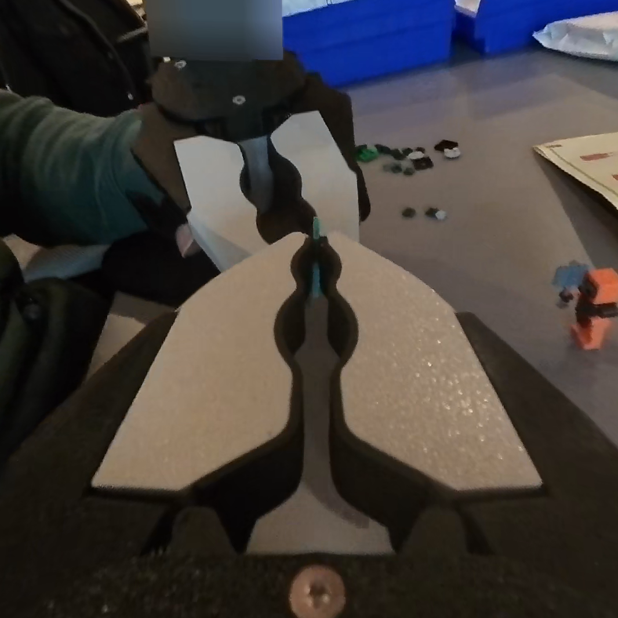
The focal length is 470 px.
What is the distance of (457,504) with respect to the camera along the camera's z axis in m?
0.065

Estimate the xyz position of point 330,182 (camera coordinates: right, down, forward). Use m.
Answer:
(0.009, -0.052, 0.184)

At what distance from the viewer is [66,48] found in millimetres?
1116

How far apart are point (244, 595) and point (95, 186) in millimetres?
363

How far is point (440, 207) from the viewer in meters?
0.366

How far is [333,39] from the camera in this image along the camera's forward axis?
0.562 m

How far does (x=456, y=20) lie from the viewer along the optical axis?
0.618m

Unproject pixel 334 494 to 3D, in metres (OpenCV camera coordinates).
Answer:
(0.012, 0.083, 0.222)

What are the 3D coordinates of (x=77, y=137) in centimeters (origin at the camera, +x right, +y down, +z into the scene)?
(-18.0, -13.6, 35.7)

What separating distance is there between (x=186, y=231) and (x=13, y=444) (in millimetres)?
147

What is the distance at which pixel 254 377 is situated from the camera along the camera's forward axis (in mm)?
82

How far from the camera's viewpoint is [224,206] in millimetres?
179

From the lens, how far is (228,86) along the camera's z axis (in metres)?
0.209

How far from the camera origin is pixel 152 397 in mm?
79

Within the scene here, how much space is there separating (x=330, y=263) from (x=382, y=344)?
0.108ft
